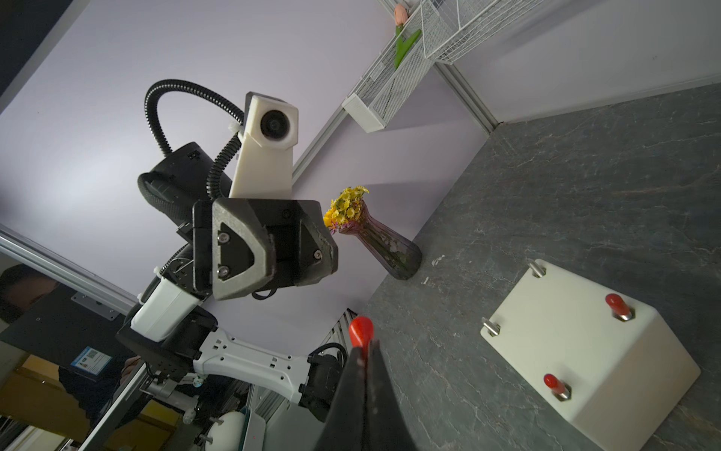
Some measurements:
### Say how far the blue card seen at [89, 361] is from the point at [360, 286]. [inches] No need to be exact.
30 inches.

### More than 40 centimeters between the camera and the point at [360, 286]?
Yes.

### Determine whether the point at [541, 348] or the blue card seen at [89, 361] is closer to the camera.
The point at [541, 348].

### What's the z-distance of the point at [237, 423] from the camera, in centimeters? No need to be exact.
72 centimeters.

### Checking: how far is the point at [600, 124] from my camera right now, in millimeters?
472 millimeters.

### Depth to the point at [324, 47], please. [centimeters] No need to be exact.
66 centimeters.

